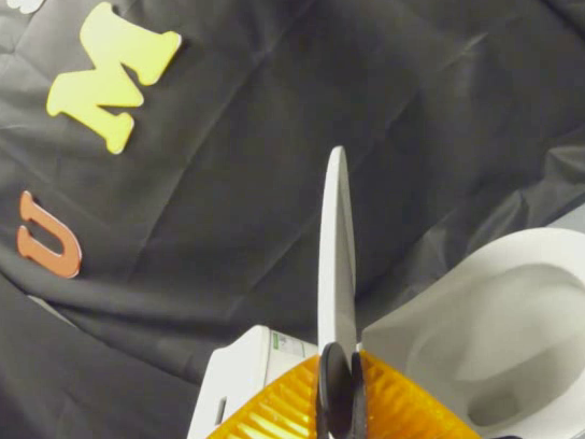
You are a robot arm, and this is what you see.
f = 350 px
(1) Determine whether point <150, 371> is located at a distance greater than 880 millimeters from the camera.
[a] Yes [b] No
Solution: [a]
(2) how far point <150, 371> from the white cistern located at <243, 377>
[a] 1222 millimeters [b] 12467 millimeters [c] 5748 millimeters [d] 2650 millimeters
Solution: [a]
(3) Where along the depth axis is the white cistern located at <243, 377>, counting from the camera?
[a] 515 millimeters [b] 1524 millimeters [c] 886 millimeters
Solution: [a]
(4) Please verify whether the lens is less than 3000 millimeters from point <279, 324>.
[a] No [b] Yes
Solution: [b]
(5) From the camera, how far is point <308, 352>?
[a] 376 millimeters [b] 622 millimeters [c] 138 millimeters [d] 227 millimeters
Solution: [b]
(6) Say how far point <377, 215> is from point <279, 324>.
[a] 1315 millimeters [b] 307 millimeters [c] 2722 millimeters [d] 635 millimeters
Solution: [d]
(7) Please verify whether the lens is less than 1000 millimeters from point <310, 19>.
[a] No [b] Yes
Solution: [b]
